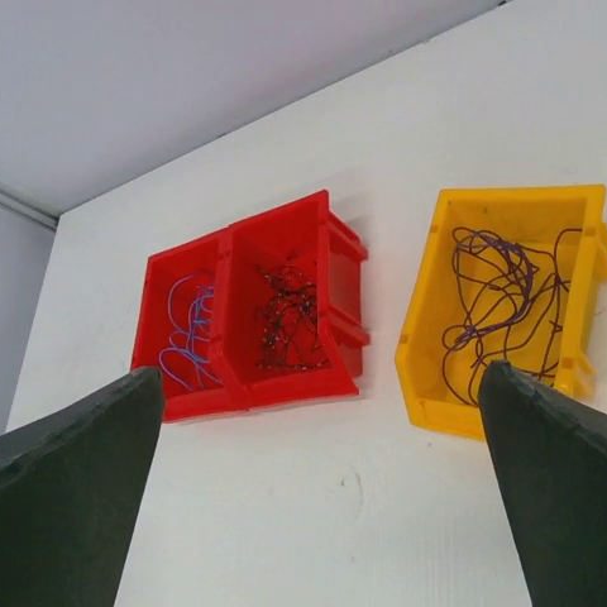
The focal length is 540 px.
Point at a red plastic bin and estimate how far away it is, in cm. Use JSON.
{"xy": [296, 239], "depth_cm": 55.6}
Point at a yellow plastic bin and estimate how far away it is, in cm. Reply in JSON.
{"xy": [543, 220], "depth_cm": 39.3}
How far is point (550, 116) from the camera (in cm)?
48.3
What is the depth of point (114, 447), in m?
0.113
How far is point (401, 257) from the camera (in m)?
0.520
